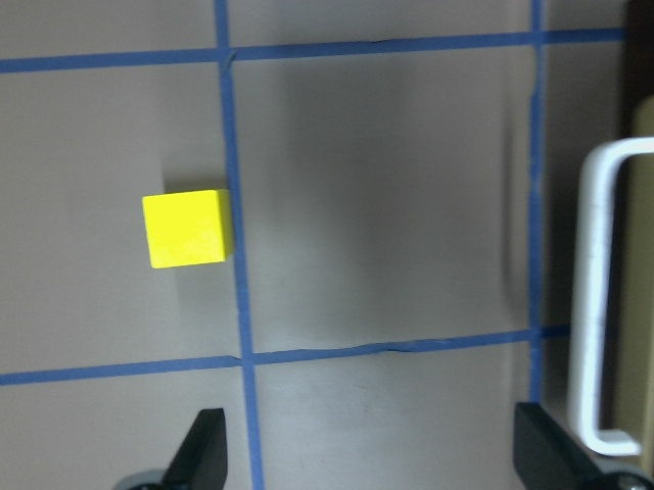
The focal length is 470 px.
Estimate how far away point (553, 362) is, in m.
0.407
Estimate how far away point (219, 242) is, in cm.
32.3
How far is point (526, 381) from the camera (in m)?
0.407
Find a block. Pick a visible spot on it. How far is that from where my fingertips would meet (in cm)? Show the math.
Where the fingertips would meet: pixel (366, 416), depth ~ 16.0 cm
Block: pixel (187, 224), depth ~ 31.9 cm
Ahead = object depth - fingertip depth = 31.9 - 16.0 = 15.9 cm
Right of the fingertips ~ -10.8 cm
Down from the fingertips ~ -7.3 cm
Distance = sqrt(ahead**2 + right**2 + down**2) = sqrt(15.9**2 + (-10.8)**2 + (-7.3)**2) = 20.6 cm
